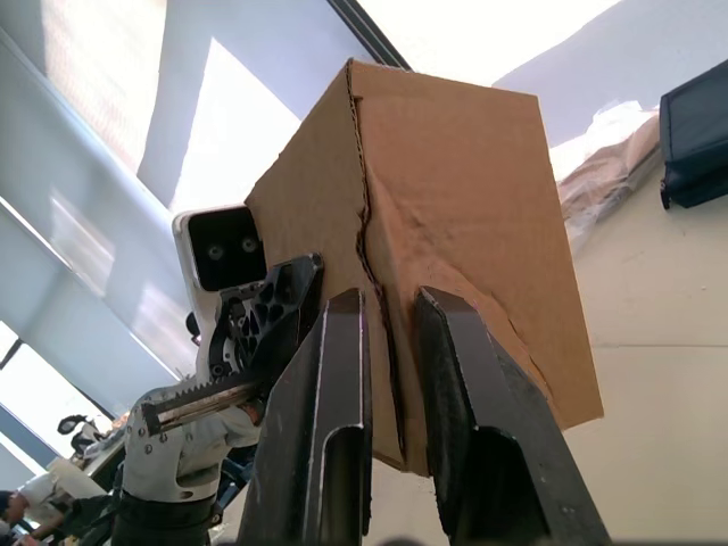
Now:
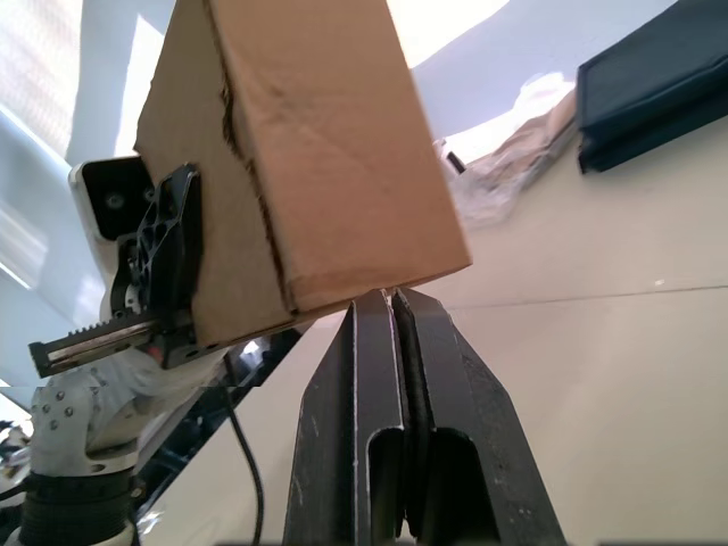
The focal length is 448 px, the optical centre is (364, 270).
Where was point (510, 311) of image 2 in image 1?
hidden
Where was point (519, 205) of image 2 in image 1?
[593, 238]
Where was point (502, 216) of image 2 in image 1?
[574, 249]
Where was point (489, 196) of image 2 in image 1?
hidden
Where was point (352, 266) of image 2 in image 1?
hidden
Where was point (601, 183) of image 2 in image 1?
[688, 221]
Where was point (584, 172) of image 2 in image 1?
[667, 207]
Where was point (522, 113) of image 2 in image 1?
[594, 141]
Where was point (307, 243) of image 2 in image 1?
hidden
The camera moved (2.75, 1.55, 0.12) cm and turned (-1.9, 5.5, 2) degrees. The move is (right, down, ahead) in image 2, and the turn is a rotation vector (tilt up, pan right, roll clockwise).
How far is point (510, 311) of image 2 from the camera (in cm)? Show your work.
Same point in image 1: hidden, so can't triangulate
Estimated depth: about 38.9 cm
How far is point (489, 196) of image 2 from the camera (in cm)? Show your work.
Same point in image 1: hidden, so can't triangulate
Estimated depth: about 55.6 cm
